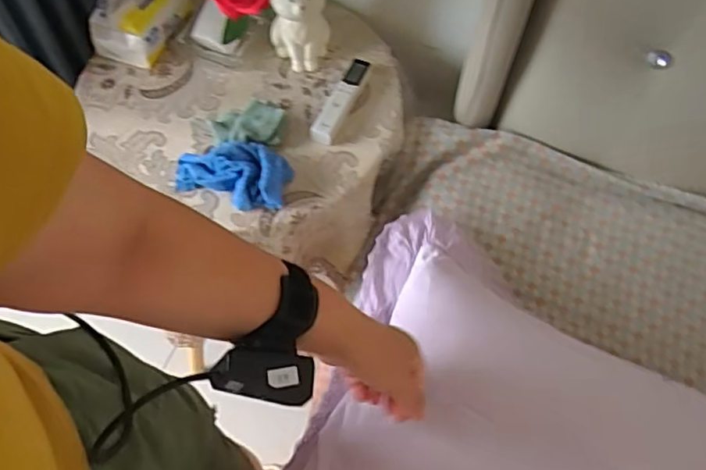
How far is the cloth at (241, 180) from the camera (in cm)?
76.2
